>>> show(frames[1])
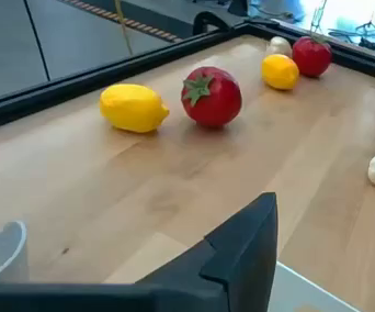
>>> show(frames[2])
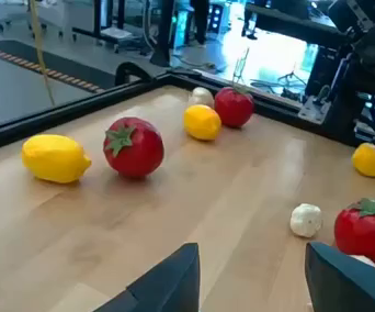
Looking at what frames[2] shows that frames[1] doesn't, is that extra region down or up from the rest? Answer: up
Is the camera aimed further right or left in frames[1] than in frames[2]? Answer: left
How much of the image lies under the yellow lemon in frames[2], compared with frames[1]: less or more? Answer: less
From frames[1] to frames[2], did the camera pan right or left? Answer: right
